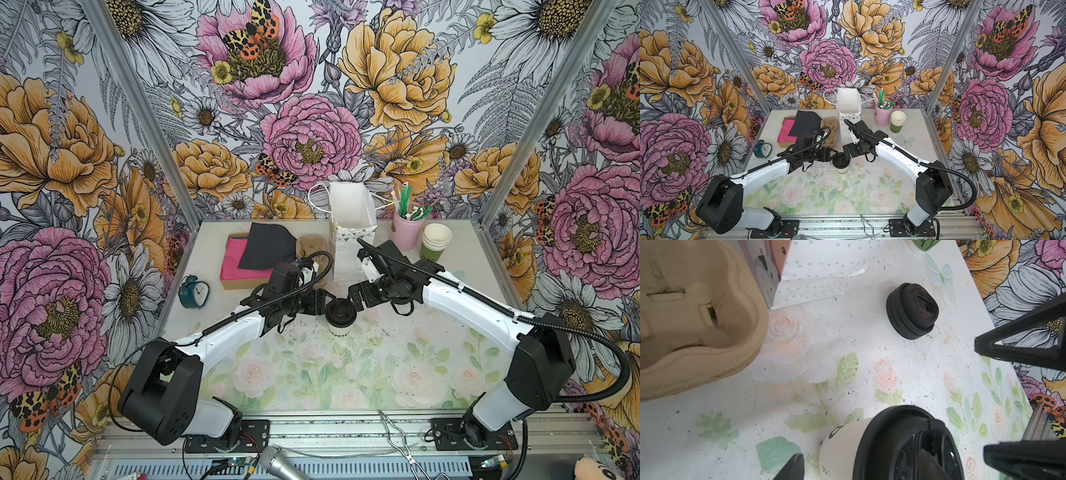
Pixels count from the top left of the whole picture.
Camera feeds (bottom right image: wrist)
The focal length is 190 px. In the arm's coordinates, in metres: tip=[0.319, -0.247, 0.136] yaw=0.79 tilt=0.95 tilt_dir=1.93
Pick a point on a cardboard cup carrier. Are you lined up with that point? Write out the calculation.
Cardboard cup carrier: pixel (674, 313)
Spot straight below the gripper: (800, 451)
Offset right in the picture: about -0.114 m
Offset up in the picture: about 0.098 m
Picture right, in the arm's axes = (cos(yaw), sin(yaw)) = (cos(0.79), sin(0.79)) = (0.704, 0.710)
Picture up, in the arm's axes = (-sin(yaw), cos(yaw)) = (-0.710, 0.704)
Move = offset right * picture right + offset up * picture up = -0.114 * (0.704, 0.710) + 0.098 * (-0.710, 0.704) = (-0.150, -0.012) m
Target = tip + move = (0.319, -0.247) + (-0.150, -0.012) = (0.169, -0.259) m
Distance to move = sqrt((-0.150)^2 + (-0.012)^2) = 0.150 m
Lined up (within 0.02 m)? 0.150 >= 0.02, so no
